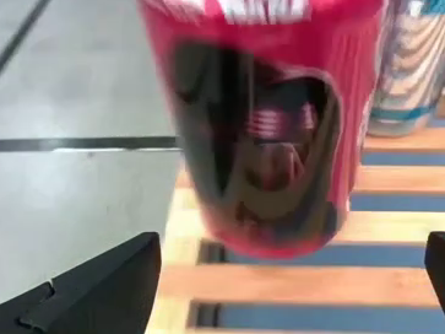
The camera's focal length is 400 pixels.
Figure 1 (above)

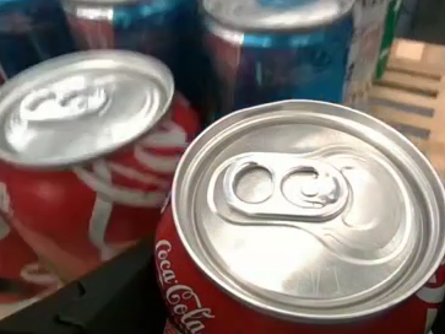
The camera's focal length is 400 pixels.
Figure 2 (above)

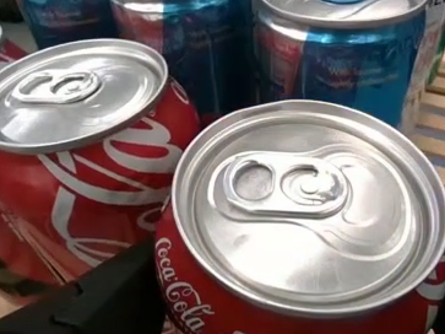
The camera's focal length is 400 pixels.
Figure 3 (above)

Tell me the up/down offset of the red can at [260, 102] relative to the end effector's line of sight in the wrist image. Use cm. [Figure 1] Up by 3.9 cm.
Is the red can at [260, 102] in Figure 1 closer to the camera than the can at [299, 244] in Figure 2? No.
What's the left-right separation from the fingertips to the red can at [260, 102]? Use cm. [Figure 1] Left by 0.9 cm.
